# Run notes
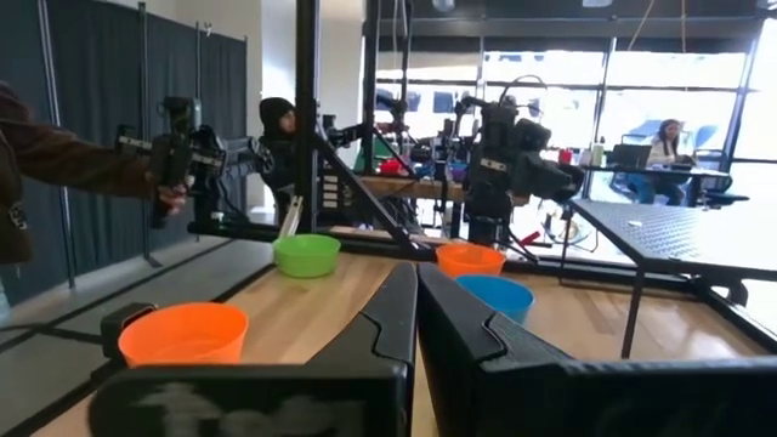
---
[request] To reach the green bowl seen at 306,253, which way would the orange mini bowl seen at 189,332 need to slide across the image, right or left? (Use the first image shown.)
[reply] Right.
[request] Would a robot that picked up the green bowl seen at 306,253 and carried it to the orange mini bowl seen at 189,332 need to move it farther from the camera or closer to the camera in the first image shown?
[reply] Closer.
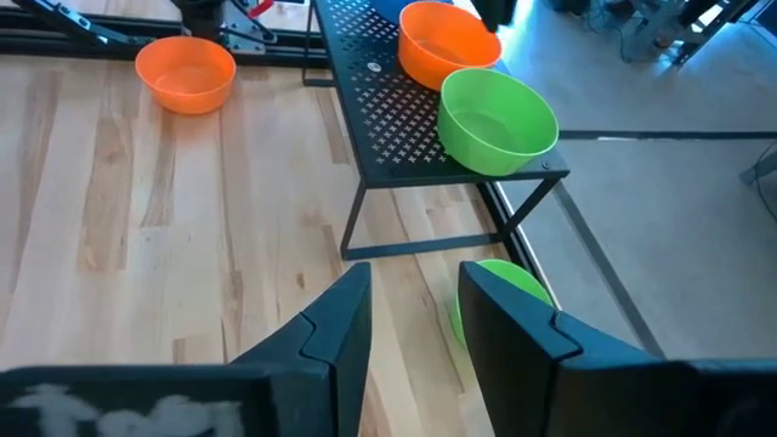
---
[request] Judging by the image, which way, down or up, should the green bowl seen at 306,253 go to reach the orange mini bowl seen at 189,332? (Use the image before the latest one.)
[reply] Down.
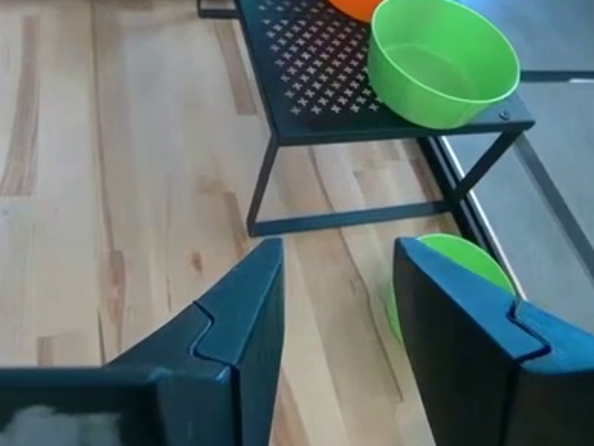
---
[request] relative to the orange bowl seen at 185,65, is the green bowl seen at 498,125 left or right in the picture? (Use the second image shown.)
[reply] Right.
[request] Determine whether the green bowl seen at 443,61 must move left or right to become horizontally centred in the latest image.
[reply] Left.
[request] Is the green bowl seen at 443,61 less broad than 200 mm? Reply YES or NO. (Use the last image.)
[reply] YES.
